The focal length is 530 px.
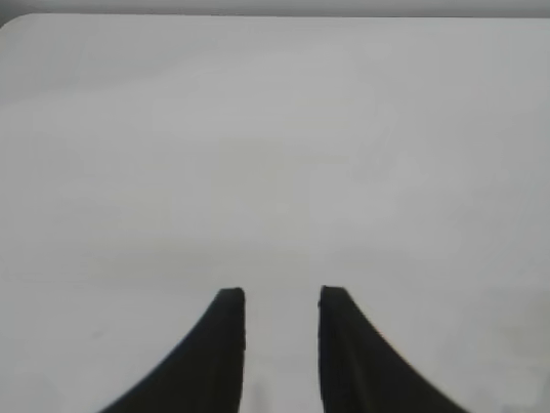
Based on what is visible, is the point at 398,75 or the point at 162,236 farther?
the point at 398,75

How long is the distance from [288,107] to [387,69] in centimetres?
8.5

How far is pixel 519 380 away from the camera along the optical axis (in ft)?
0.951

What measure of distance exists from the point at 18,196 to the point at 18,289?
0.067 metres

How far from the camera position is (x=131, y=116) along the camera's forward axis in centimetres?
38.8

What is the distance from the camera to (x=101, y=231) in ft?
1.119

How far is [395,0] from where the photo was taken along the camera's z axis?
430 mm

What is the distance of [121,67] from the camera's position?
413 mm

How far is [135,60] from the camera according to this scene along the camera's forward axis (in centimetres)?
41.6

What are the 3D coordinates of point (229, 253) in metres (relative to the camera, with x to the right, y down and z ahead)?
(-0.028, 0.029, 0.331)

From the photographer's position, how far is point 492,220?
0.339 meters

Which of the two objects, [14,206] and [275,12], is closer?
[14,206]

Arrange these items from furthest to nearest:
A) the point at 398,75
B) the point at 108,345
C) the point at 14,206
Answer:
the point at 398,75
the point at 14,206
the point at 108,345

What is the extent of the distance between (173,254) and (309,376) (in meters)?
0.111

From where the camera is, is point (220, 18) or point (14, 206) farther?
point (220, 18)

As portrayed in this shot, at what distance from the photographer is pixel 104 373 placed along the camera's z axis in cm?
29.7

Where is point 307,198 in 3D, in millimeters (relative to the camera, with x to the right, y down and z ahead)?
(22, -5, 350)

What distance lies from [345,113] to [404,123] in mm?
42

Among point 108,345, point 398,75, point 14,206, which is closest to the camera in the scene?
point 108,345

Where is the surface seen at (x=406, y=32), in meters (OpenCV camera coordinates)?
(0.106, -0.140, 0.426)

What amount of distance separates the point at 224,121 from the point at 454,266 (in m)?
0.186

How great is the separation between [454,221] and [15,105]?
0.322 m

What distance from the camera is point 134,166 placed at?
365 millimetres
